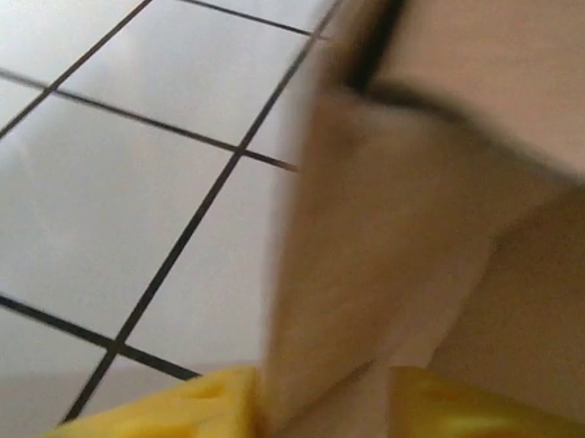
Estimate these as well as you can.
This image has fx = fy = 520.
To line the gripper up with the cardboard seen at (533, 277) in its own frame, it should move 8 cm to the right and 4 cm down.
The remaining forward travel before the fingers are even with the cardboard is 9 cm.
